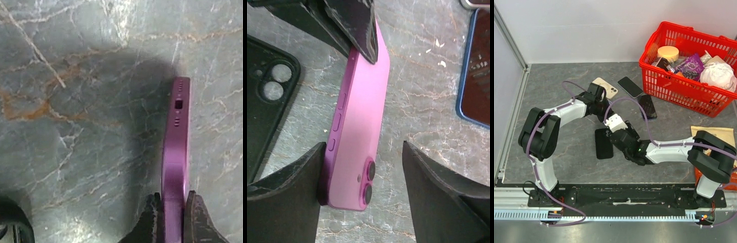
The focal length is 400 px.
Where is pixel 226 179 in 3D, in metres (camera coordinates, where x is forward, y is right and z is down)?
(0.247, 0.067, 0.037)

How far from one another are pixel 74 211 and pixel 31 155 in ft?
0.143

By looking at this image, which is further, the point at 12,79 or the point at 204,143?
the point at 204,143

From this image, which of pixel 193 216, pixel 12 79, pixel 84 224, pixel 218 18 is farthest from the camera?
pixel 84 224

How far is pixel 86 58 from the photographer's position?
0.146 meters

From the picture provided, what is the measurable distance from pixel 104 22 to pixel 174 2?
0.030 metres

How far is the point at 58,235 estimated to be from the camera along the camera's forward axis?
7.50 inches

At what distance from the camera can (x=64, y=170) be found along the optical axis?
171 millimetres

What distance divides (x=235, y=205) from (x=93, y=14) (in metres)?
0.192

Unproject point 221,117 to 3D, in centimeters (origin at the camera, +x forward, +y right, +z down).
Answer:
(20.9, 5.4, -0.2)

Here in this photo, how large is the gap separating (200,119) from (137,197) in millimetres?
52

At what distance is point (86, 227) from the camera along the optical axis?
198mm

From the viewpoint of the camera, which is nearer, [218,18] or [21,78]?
[21,78]

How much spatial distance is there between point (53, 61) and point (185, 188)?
6.2cm

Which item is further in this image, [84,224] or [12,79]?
[84,224]

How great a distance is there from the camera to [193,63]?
0.176 meters

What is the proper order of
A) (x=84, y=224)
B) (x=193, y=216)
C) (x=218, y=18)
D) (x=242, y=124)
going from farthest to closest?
(x=242, y=124) → (x=84, y=224) → (x=218, y=18) → (x=193, y=216)

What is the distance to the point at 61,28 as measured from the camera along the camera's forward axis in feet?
0.444

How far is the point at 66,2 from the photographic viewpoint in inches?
5.18

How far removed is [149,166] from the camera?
0.199 m

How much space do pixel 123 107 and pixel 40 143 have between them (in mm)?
36

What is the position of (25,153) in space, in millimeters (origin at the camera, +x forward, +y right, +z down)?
(155, -35, 12)

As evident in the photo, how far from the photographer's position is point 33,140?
154 mm
